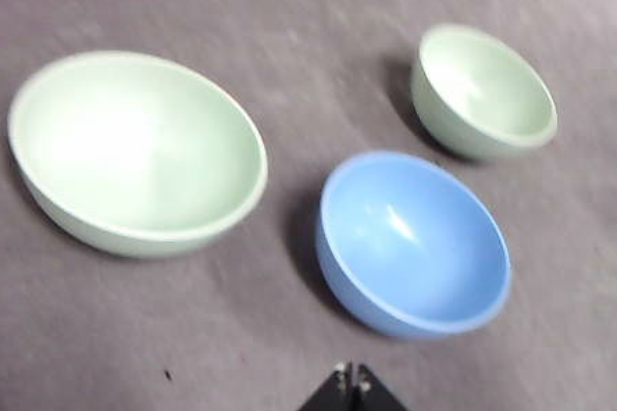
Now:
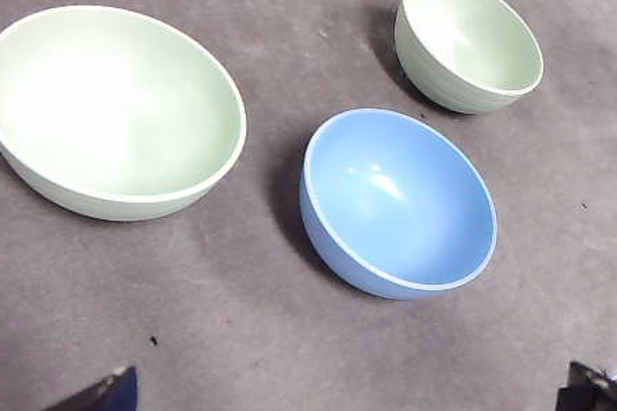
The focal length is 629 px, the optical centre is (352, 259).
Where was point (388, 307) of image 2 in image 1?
[401, 347]
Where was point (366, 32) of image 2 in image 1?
[383, 83]
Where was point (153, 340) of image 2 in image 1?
[167, 375]
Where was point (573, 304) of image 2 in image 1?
[587, 350]
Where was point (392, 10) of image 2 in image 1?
[409, 63]
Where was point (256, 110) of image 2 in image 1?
[275, 154]
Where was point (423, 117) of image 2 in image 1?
[437, 162]
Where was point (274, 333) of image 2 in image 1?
[287, 371]
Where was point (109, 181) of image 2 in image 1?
[130, 218]
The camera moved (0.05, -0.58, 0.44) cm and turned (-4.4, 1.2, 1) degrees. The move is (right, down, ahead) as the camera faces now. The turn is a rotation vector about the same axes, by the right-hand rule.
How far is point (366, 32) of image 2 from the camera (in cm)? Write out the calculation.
In image 1: (383, 83)
Lens distortion: small
Without the rotation = (383, 83) rotated by (4.4, -1.2, -1) degrees = (367, 29)
Disparity in y = 29 - 32 = -3 px, too small to triangulate
Estimated depth: about 56.7 cm
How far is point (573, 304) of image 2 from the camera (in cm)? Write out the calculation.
In image 1: (587, 350)
Lens distortion: small
Without the rotation = (587, 350) rotated by (4.4, -1.2, -1) degrees = (571, 297)
Disparity in y = 297 - 304 = -7 px, too small to triangulate
Estimated depth: about 49.7 cm
